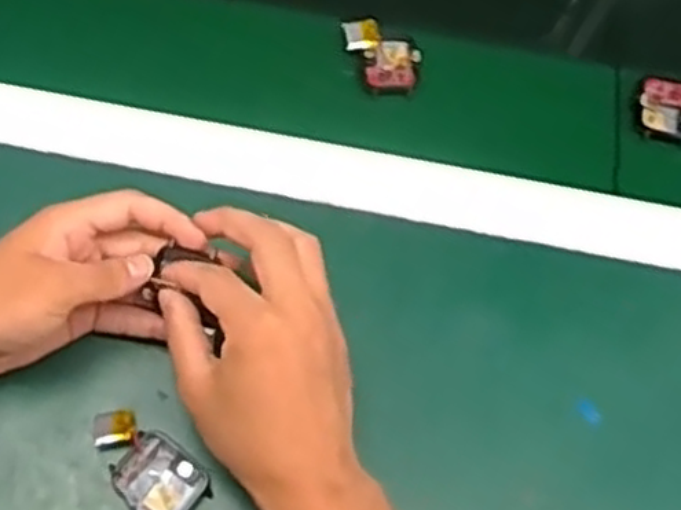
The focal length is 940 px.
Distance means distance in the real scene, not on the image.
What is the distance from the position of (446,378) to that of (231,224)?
0.161m

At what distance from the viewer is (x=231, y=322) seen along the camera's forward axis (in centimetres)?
42.5

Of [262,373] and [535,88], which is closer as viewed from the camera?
[262,373]

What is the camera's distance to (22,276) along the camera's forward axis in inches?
17.13

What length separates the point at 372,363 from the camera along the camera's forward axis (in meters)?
0.541

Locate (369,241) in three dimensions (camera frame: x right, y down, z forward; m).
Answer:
(0.015, -0.008, 0.557)

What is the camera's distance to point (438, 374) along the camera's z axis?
54.1 cm

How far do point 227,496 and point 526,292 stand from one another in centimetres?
20.5

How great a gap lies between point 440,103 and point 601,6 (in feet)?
1.586

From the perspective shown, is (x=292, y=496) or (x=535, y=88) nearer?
(x=292, y=496)

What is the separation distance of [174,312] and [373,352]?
133mm

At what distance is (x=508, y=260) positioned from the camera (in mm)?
560

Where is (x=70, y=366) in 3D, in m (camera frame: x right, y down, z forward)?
(-0.146, 0.061, 0.498)

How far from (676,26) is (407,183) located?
474mm

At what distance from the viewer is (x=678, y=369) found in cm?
55.5

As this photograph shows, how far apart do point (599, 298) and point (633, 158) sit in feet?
0.321

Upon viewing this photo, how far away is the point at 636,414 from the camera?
545 mm

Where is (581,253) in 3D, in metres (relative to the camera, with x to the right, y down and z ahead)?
(0.136, -0.001, 0.568)

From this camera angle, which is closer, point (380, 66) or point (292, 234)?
point (292, 234)

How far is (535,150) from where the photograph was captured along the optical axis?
1.974ft

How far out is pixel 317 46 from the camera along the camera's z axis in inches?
23.31
